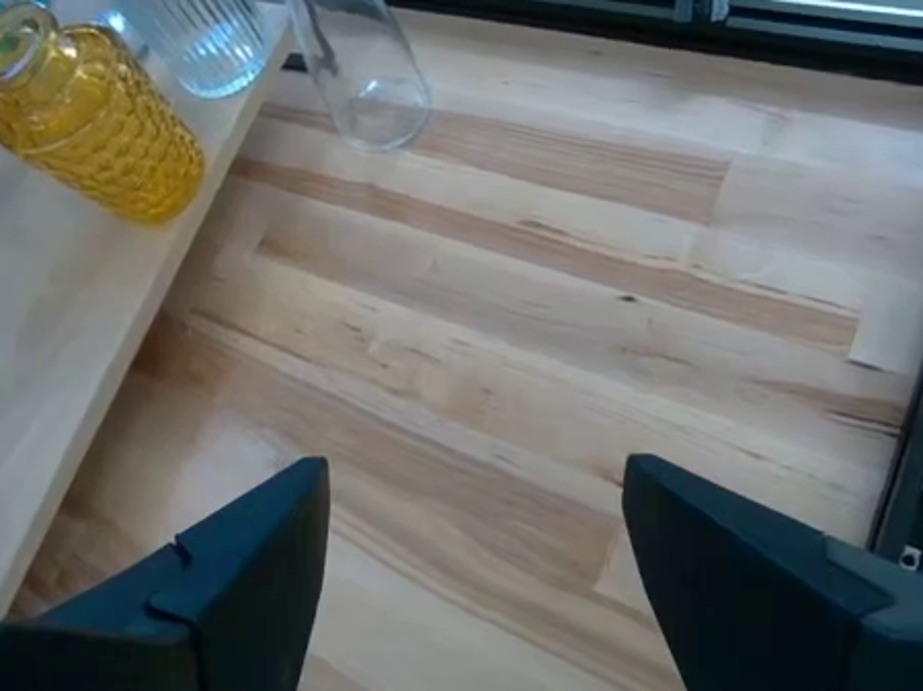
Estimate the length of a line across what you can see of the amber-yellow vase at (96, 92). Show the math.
Actual span ≈ 6.6 cm
Opposite edges: (51, 173), (123, 46)
Apparent span = √((123 - 51)² + (173 - 46)²) = 146 px
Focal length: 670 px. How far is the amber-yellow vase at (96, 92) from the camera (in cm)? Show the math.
Distance = focal length × actual span / apparent span = 670 × 6.6 / 146 = 30.3 cm
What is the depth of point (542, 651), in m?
0.284
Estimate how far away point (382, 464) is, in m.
0.330
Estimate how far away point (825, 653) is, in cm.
6.2
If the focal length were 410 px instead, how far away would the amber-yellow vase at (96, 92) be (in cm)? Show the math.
Distance = focal length × actual span / apparent span = 410 × 6.6 / 146 = 18.5 cm
